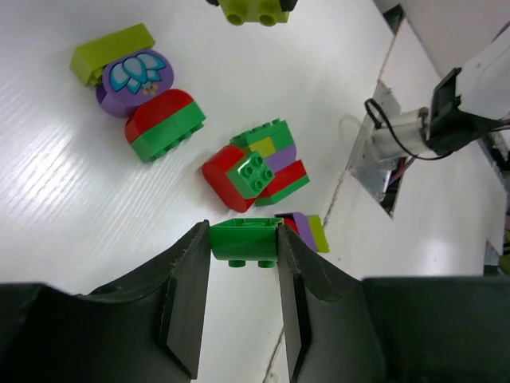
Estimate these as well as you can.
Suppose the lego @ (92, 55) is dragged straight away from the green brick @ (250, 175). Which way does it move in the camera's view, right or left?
Left.
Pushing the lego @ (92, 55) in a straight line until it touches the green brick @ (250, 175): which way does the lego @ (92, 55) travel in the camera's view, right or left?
Right.
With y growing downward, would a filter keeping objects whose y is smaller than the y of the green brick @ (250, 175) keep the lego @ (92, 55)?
Yes.
